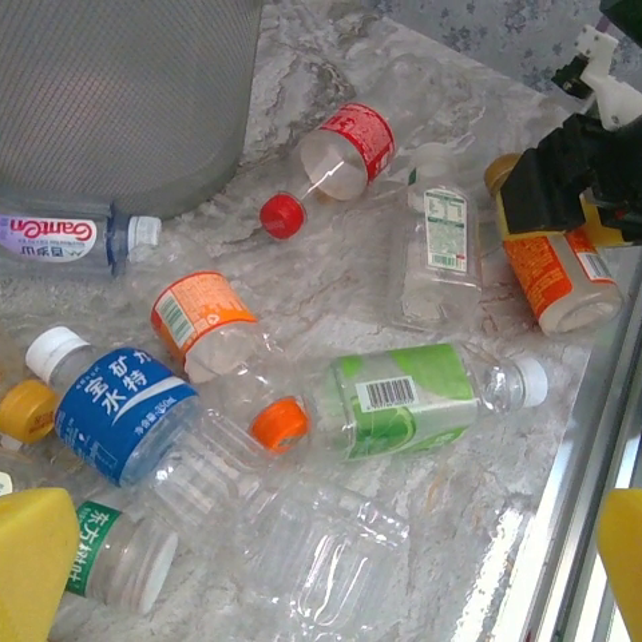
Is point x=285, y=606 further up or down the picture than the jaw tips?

Down.

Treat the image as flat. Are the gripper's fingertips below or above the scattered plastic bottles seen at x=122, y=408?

Below.

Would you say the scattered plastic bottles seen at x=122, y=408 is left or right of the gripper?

Left.

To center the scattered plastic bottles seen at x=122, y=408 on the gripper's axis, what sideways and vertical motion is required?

10.4 centimeters to the left, then 7.7 centimeters down.

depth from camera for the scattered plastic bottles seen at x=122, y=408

25.6 centimeters.

